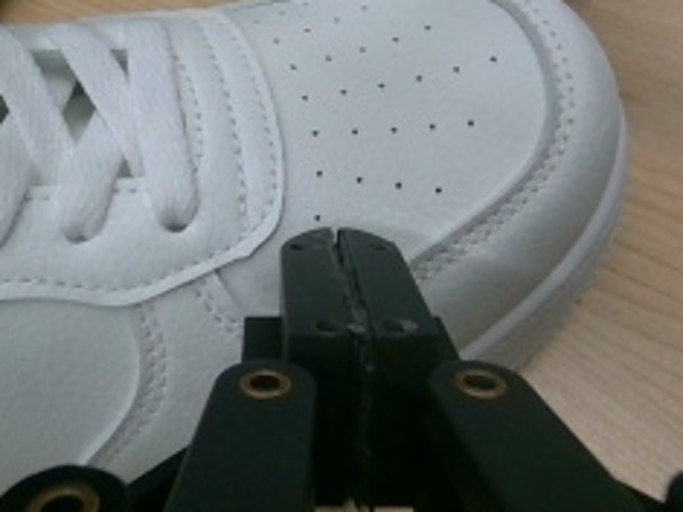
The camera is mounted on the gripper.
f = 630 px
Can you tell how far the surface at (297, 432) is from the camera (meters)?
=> 0.064 m or so.
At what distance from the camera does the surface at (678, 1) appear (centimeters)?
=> About 19.3 cm.
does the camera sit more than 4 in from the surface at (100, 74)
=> yes
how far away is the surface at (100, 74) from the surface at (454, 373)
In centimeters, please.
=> Roughly 9.7 cm.
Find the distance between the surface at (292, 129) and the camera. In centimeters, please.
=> Somewhere near 13.3 cm.
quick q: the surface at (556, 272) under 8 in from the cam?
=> yes
